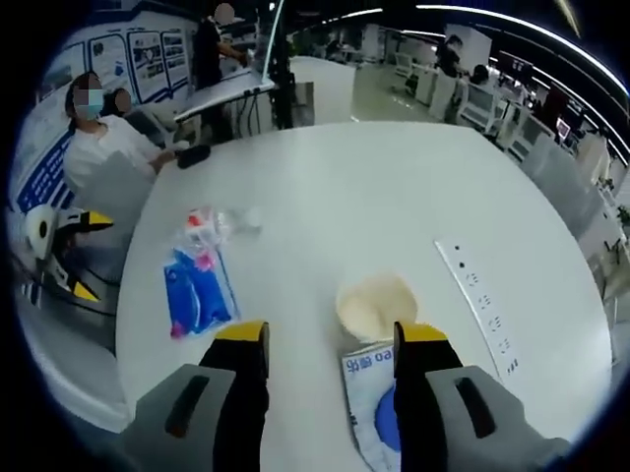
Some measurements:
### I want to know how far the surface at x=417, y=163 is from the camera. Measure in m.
0.445 meters.

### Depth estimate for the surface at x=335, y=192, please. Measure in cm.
37.2 centimeters.

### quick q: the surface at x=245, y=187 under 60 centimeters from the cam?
Yes.

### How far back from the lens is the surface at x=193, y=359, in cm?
18.7 centimeters.

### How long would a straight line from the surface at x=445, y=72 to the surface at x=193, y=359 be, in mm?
3780 millimeters.

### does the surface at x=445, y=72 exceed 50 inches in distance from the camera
Yes.

